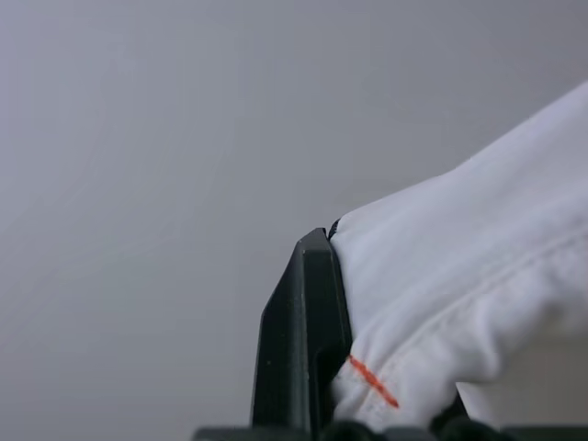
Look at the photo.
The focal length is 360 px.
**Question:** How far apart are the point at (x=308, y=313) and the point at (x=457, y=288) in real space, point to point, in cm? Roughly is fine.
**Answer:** 3 centimeters

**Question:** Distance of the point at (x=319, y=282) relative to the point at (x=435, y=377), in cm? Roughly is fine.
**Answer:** 3 centimeters

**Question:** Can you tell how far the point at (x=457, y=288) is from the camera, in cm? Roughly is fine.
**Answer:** 7 centimeters

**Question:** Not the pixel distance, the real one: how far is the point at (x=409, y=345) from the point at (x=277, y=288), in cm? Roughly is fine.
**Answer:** 3 centimeters

